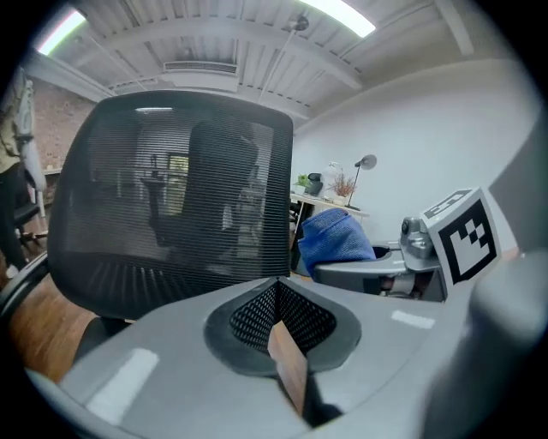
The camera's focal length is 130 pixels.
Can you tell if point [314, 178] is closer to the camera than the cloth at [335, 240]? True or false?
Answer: False.
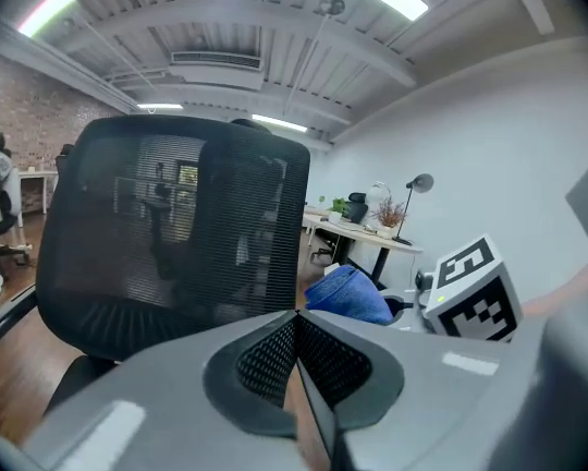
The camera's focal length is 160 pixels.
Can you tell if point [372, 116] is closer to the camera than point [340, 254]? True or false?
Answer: False.
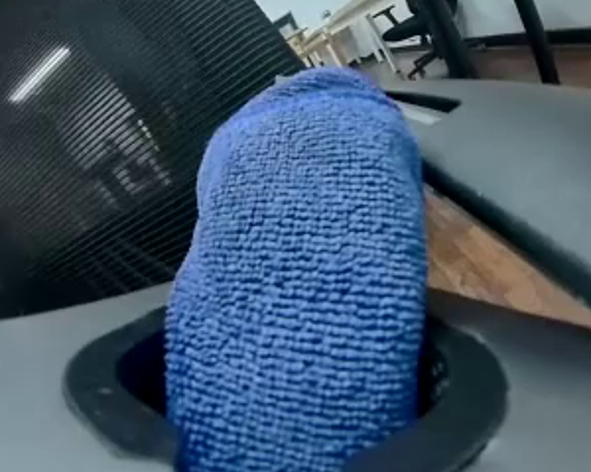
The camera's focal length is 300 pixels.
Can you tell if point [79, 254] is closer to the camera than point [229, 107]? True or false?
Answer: False.
